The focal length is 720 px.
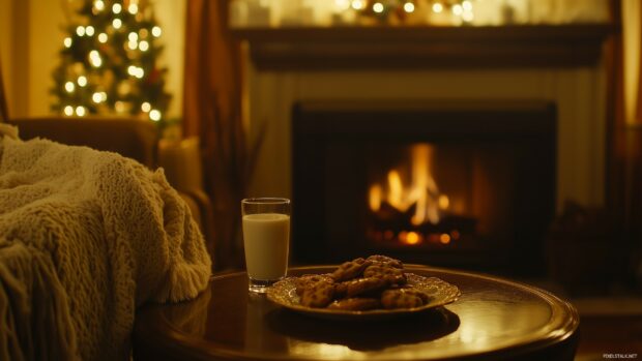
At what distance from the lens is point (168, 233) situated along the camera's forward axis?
1.11 meters

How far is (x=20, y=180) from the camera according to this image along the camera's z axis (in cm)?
128

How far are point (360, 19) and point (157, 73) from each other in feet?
3.51

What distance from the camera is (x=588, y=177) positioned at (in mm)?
3207

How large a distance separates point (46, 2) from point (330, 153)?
6.38ft

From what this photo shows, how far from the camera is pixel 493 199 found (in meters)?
3.17

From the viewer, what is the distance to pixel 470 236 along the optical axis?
317cm

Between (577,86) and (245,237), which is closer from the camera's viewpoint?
(245,237)

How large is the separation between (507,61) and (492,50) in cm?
10

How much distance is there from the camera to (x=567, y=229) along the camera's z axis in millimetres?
2848

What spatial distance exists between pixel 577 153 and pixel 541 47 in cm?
50

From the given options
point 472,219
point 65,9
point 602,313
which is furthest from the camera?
point 65,9

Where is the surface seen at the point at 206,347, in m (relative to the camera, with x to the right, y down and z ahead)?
(-0.13, 0.19, 0.82)

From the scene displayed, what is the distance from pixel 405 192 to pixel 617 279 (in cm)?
101

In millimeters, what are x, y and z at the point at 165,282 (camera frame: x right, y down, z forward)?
(-230, 152, 1070)

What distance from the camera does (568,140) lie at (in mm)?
3188

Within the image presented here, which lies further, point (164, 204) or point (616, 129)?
point (616, 129)

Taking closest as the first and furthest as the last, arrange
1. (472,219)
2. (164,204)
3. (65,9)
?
(164,204)
(472,219)
(65,9)

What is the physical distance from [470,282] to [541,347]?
36cm

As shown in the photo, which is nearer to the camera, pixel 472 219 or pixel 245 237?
pixel 245 237

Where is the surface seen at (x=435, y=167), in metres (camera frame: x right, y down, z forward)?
(0.51, -0.06, 3.22)

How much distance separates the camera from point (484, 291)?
1131 millimetres

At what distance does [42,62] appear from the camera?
3969 millimetres
